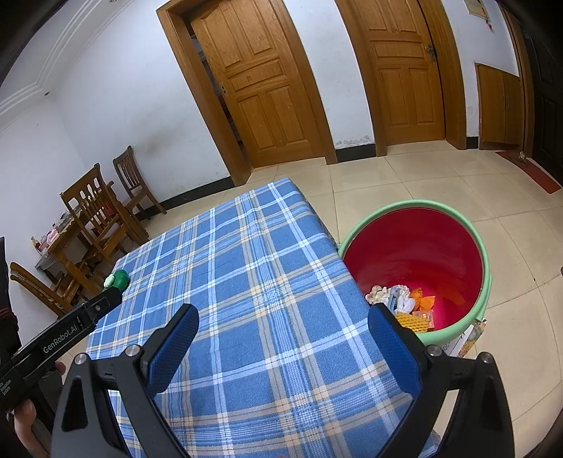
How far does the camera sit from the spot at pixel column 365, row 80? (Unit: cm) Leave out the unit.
119.4
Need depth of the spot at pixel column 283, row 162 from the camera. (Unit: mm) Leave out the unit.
2072
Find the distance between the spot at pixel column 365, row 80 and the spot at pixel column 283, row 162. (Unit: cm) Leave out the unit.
114.4
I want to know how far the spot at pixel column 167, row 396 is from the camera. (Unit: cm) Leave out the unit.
19.3
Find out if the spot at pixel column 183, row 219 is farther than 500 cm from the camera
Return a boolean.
False
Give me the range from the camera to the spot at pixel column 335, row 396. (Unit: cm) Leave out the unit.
15.4
